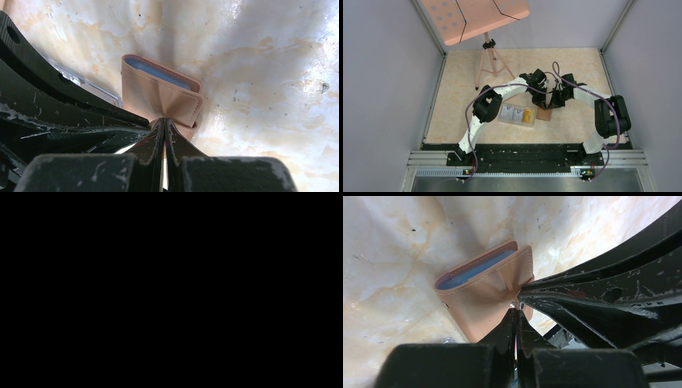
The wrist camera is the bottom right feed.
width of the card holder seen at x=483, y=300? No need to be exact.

5 centimeters

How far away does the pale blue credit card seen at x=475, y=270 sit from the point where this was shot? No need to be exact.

12 centimeters

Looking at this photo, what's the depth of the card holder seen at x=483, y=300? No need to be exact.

12 centimeters

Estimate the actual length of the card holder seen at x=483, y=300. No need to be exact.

7 centimeters

